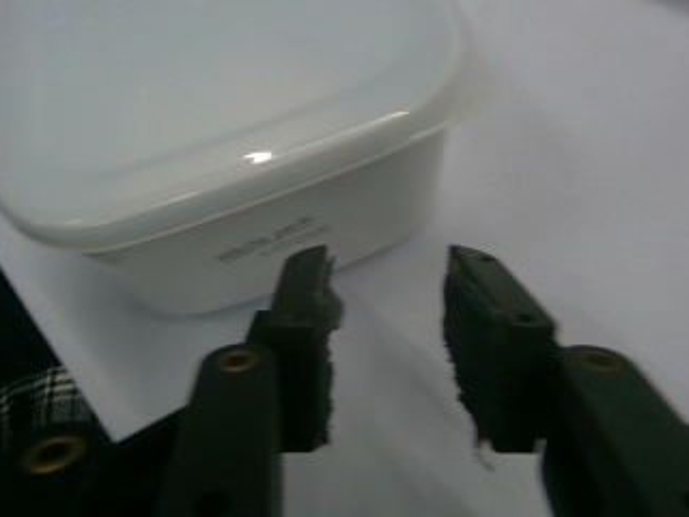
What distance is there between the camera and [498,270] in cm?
8.9

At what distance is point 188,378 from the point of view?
0.480 ft

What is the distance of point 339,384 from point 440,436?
0.032m

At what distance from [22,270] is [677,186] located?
0.230 metres

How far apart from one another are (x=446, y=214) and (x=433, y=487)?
0.085m

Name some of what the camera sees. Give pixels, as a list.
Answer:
- container [216, 138]

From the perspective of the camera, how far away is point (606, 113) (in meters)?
0.170

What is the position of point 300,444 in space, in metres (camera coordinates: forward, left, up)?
(0.075, 0.007, -0.030)

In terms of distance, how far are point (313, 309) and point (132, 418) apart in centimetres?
9.7

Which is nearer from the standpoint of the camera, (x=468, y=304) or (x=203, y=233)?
(x=468, y=304)

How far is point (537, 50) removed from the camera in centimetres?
18.7

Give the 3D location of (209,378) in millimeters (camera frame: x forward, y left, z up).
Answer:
(65, 19, -16)

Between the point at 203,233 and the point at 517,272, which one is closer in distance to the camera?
the point at 203,233

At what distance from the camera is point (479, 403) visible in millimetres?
79

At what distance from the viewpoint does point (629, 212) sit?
0.497ft

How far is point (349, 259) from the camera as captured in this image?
15.3cm

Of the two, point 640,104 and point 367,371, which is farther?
point 640,104

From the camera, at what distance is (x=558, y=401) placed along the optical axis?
6.6 centimetres
